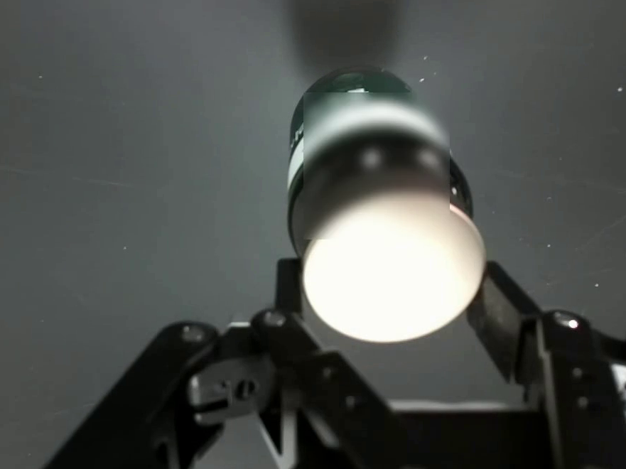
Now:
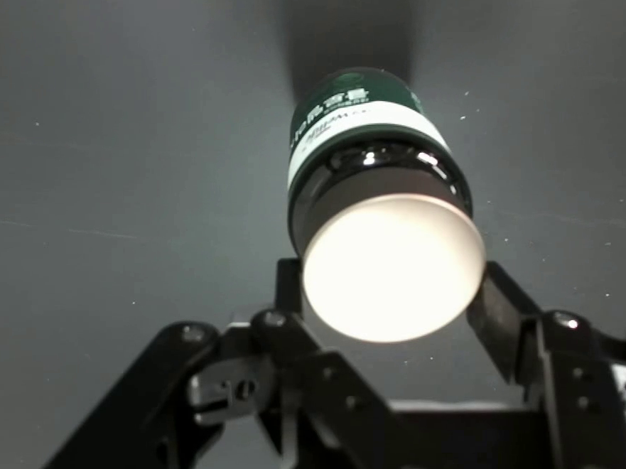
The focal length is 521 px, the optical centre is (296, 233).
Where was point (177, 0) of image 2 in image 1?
out of view
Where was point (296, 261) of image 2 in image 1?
on the gripper
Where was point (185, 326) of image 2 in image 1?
on the gripper
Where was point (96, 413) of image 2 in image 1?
on the gripper
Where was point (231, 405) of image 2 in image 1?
on the gripper
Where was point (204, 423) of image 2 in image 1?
on the gripper
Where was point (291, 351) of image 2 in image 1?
on the gripper
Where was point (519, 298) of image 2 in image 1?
on the gripper
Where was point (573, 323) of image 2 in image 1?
on the gripper
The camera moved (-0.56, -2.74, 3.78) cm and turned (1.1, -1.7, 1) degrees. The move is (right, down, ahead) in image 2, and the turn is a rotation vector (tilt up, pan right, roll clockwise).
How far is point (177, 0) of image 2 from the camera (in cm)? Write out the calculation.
In image 1: out of view, so can't triangulate
Depth by eye ≈ 26.4 cm
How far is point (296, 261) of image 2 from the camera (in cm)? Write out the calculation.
In image 1: it moves with the camera, so can't triangulate
Depth by eye ≈ 15.9 cm
